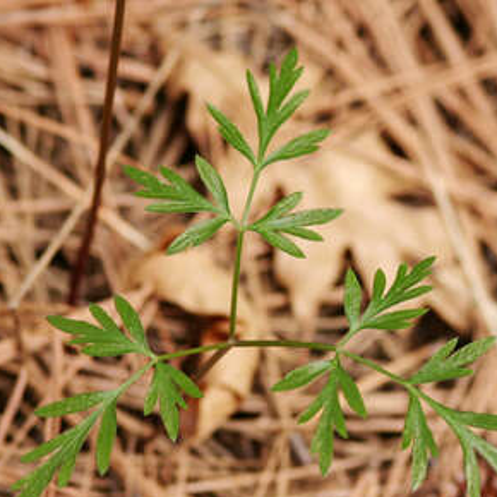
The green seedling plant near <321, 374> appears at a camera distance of 273mm.
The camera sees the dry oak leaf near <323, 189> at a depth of 405mm.
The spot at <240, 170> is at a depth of 397mm.
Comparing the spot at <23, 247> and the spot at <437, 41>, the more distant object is the spot at <437, 41>.
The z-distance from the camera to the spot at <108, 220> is 376mm.
